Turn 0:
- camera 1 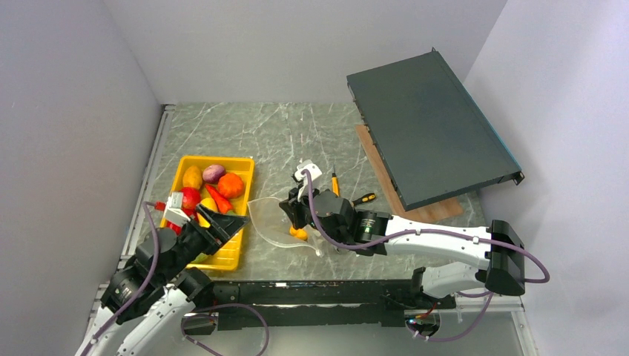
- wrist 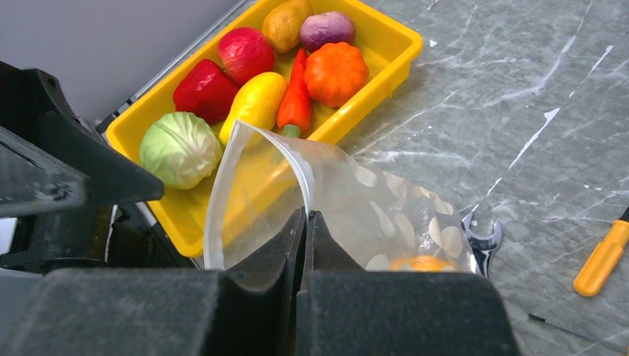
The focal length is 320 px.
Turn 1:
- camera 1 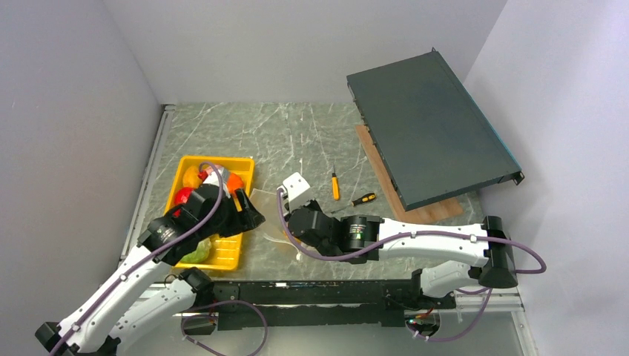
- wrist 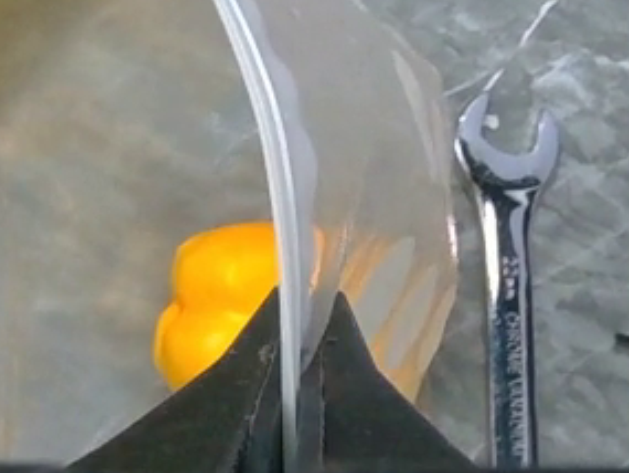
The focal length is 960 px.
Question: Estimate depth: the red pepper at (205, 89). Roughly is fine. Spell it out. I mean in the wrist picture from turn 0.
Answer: four hundred twenty-five millimetres

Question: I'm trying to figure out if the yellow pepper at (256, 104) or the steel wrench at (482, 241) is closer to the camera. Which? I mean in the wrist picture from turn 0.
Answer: the steel wrench

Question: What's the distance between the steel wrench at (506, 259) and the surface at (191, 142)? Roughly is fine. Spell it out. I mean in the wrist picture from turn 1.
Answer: one hundred thirty millimetres

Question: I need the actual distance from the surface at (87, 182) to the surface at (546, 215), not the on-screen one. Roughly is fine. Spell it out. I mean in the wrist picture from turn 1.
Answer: one hundred seventy-nine millimetres

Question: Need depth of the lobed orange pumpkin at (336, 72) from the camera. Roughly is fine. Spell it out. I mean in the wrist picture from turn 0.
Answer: three hundred ninety millimetres

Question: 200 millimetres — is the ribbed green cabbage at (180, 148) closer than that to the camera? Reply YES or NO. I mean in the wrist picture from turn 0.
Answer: NO

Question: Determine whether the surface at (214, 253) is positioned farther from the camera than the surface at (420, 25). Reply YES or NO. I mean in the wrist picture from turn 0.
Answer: NO

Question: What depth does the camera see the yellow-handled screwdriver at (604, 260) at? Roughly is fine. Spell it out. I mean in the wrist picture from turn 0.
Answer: two hundred ninety-four millimetres

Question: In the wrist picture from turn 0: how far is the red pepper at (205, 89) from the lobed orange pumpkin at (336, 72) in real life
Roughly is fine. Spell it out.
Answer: one hundred seventy-five millimetres

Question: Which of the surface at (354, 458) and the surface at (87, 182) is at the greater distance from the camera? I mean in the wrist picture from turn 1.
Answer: the surface at (87, 182)

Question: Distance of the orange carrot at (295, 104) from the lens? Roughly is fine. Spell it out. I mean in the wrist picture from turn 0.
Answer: four hundred eleven millimetres

